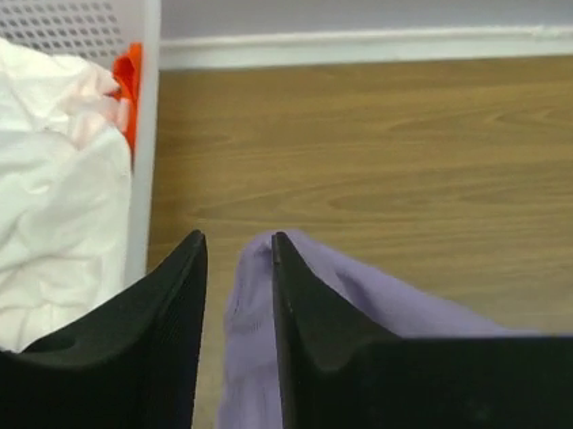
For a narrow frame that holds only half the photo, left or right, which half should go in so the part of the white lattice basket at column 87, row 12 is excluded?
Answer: Right
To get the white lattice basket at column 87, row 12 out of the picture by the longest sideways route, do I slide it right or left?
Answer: Right
